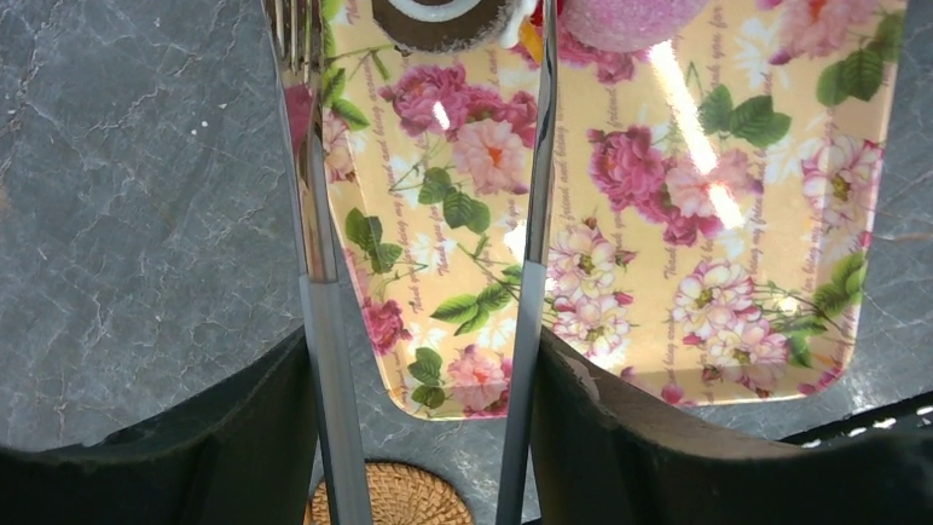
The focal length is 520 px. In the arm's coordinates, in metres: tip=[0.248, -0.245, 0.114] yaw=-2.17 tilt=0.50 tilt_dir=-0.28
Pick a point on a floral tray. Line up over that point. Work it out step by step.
Floral tray: at (720, 136)
Spot straight below the gripper: (460, 223)
Error right in the image: about 0.104 m
Error up in the image: about 0.042 m
Image right, in the arm's axes = (cos(yaw), sin(yaw)) = (cos(-2.17), sin(-2.17)) = (-0.564, -0.826)
Image up, in the arm's axes = (-sin(yaw), cos(yaw)) = (0.826, -0.564)
Move = error right * image right + error up * image up = 0.104 * (-0.564, -0.826) + 0.042 * (0.826, -0.564) = (-0.024, -0.110) m
New position = tip + move = (0.248, -0.245) + (-0.024, -0.110) = (0.224, -0.355) m
Distance to move = sqrt((-0.024)^2 + (-0.110)^2) = 0.113 m
Lined up before the move (within 0.02 m)? 0.113 >= 0.02, so no
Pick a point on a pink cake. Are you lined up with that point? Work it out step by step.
Pink cake: at (621, 21)
Spot straight below the gripper: (460, 223)
Error right in the image: about 0.055 m
Error up in the image: about 0.082 m
Image right, in the arm's axes = (cos(yaw), sin(yaw)) = (cos(-2.17), sin(-2.17)) = (-0.564, -0.826)
Image up, in the arm's axes = (-sin(yaw), cos(yaw)) = (0.826, -0.564)
Move = error right * image right + error up * image up = 0.055 * (-0.564, -0.826) + 0.082 * (0.826, -0.564) = (0.037, -0.092) m
New position = tip + move = (0.248, -0.245) + (0.037, -0.092) = (0.285, -0.337) m
Distance to move = sqrt(0.037^2 + (-0.092)^2) = 0.099 m
Lined up (within 0.02 m)? 0.099 >= 0.02, so no
